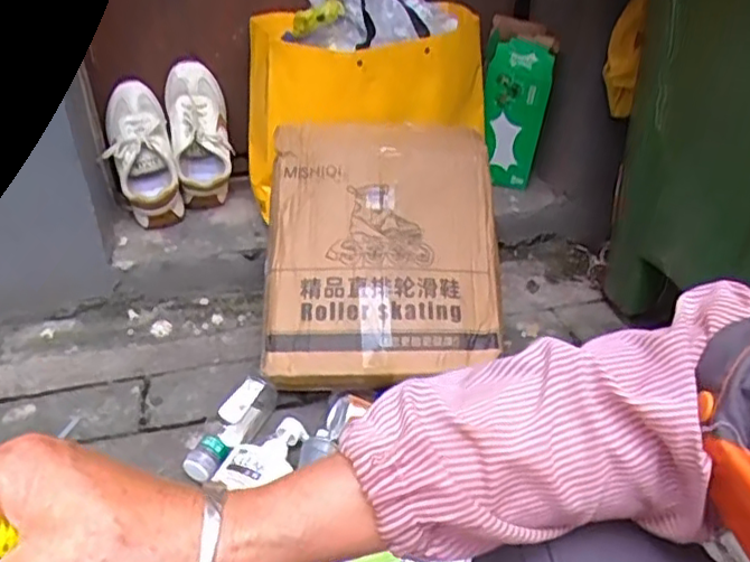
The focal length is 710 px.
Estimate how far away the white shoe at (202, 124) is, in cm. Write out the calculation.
Opposite edges: (188, 60), (212, 206)
Physical size parallel to the image plane ≈ 26.2 cm
Size in pixels = √((212 − 188)² + (206 − 60)²) = 148 px
Depth = focal length × physical size / size in pixels = 710 × 26.2 / 148 = 125.7 cm
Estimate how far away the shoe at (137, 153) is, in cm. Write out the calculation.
Opposite edges: (122, 81), (155, 227)
Physical size parallel to the image plane ≈ 25.9 cm
Size in pixels = √((155 − 122)² + (227 − 81)²) = 150 px
Depth = focal length × physical size / size in pixels = 710 × 25.9 / 150 = 122.6 cm
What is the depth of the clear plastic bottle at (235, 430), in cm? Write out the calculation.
Opposite edges: (266, 381), (194, 481)
Physical size parallel to the image plane ≈ 17.0 cm
Size in pixels = √((266 − 194)² + (481 − 381)²) = 123 px
Depth = focal length × physical size / size in pixels = 710 × 17.0 / 123 = 98.1 cm
